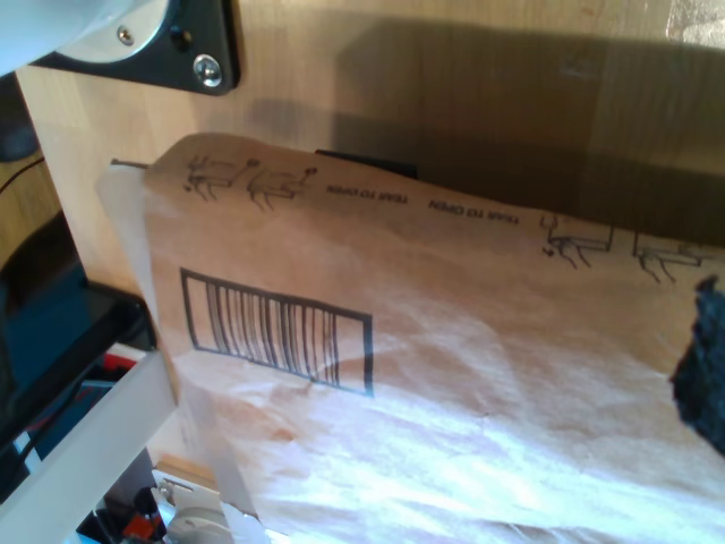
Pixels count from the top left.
Input: Give the depth of the spot at 102,244 relative to the camera.
A. 30.6 cm B. 15.2 cm C. 21.5 cm D. 43.5 cm
Output: D
Input: What depth does the camera see the spot at 223,160 at?
A. 23.5 cm B. 6.2 cm C. 12.1 cm
Output: A
Input: Estimate the camera's range to the spot at 668,26.
A. 23.1 cm B. 12.0 cm
Output: A
Input: Identify whichever of the spot at 152,110 and the spot at 332,69 lies farther from the camera.
A. the spot at 332,69 B. the spot at 152,110
Output: B
Input: distance from camera to the spot at 527,501?
A. 16.3 cm B. 10.2 cm C. 26.2 cm D. 6.3 cm
Output: C
